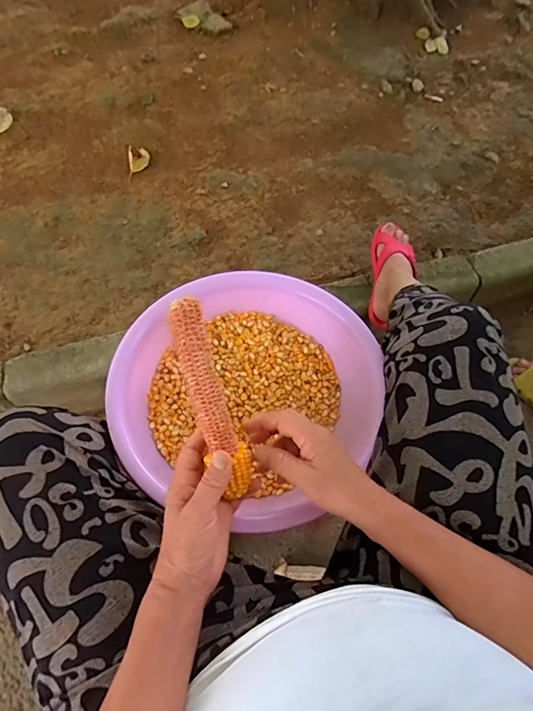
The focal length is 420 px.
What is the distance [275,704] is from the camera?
0.260m

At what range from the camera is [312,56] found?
124.8 cm

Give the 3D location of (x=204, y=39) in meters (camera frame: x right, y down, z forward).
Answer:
(-0.188, -0.967, 1.294)

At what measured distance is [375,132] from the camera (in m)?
1.127

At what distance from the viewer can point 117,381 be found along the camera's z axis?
500 millimetres

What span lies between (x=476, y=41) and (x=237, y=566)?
4.874ft

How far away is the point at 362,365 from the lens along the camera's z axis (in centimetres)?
55.9

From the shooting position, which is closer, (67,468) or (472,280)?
(67,468)

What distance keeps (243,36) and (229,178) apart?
1.886 ft

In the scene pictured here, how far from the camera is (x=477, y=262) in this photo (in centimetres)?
88.4

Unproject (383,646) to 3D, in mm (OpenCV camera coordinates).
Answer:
(77, 191, 277)

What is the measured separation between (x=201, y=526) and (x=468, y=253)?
851 millimetres

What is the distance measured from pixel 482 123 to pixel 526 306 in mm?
501

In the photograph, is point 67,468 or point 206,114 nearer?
point 67,468

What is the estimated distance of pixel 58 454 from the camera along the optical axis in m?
0.418

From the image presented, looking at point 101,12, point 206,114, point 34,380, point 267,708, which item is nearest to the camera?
point 267,708

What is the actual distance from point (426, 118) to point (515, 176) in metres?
0.280

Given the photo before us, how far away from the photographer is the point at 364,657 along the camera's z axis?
271 mm

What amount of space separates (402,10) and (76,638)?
65.05 inches

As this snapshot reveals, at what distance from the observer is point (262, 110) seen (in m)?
1.178

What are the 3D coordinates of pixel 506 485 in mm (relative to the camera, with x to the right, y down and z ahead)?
(219, 118, 385)

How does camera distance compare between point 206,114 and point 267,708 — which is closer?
point 267,708

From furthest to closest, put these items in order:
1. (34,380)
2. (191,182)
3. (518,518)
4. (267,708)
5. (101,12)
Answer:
1. (101,12)
2. (191,182)
3. (34,380)
4. (518,518)
5. (267,708)
